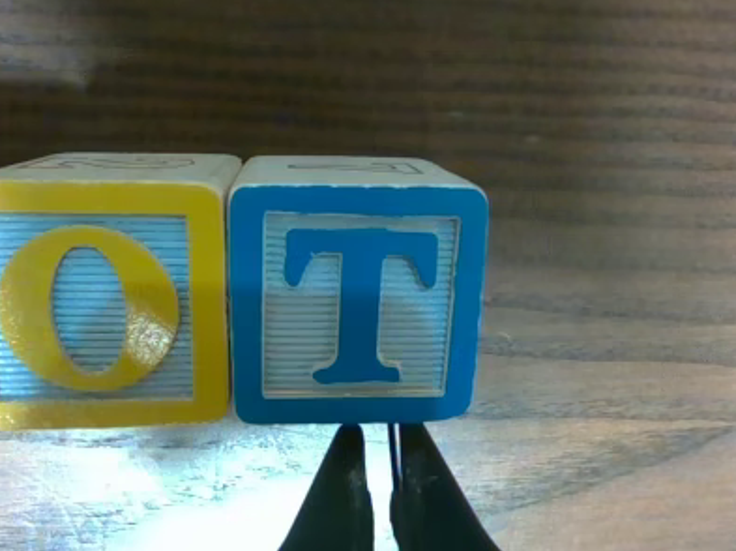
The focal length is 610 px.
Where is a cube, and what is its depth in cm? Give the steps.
Position in the image: (354, 229)
Endpoints: (231, 290), (482, 290)
Span in the image = 482 - 231 = 251 px
Real span: about 2.9 cm
Distance = focal length * real span / span in the image = 610 * 2.9 / 251 = 7.0 cm
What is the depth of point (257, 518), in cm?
11.3
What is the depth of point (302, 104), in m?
0.095
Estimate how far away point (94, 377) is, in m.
0.070
